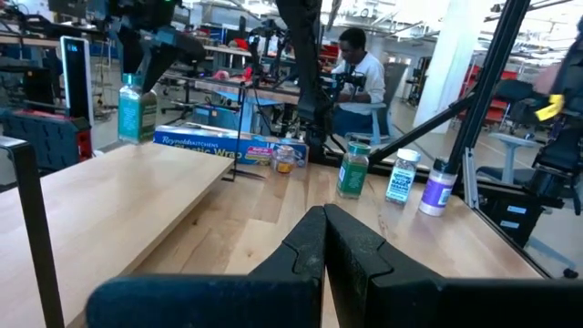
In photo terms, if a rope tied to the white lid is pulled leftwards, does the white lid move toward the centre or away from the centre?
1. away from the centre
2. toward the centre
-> 2
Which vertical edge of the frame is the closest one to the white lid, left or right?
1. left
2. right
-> 2
